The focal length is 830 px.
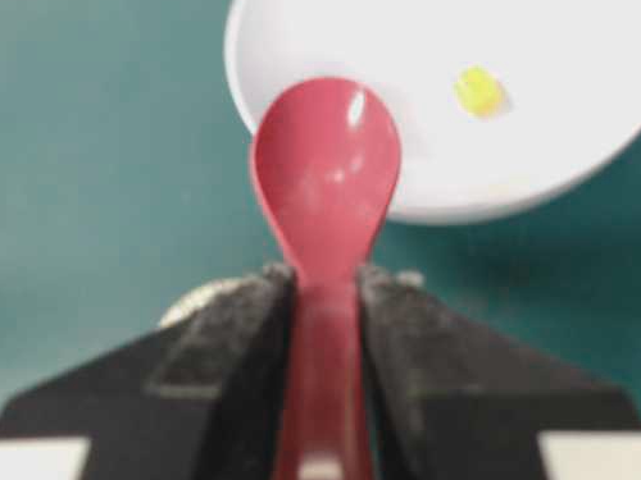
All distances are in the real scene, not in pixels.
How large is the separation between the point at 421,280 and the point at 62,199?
168 millimetres

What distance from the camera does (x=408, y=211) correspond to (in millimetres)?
262

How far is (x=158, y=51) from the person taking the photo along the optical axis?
40.6cm

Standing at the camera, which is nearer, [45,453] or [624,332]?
[45,453]

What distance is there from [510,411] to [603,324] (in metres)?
0.227

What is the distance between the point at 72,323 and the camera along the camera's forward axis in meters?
0.344

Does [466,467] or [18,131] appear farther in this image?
[18,131]

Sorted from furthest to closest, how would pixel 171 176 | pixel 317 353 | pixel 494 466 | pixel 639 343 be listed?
pixel 171 176 → pixel 639 343 → pixel 317 353 → pixel 494 466

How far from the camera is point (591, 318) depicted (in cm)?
29.5

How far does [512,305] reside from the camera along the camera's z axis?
0.304m

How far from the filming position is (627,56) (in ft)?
0.968

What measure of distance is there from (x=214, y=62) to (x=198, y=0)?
0.043 meters

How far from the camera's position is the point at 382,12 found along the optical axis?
36.3 cm

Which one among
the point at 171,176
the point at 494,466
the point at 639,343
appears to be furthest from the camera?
the point at 171,176

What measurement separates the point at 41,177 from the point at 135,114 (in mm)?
51

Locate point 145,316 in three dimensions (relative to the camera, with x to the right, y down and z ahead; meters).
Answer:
(-0.071, 0.031, 0.338)

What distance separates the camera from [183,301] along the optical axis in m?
0.321

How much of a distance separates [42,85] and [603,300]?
281 millimetres

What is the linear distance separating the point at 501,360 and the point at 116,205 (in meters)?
0.294

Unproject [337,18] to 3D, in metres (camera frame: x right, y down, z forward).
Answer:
(0.007, -0.095, 0.357)

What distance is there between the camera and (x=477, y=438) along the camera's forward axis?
7.9 cm

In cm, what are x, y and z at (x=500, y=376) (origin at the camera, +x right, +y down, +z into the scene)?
(2.0, 1.5, 9.0)

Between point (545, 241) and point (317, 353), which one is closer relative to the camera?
point (317, 353)
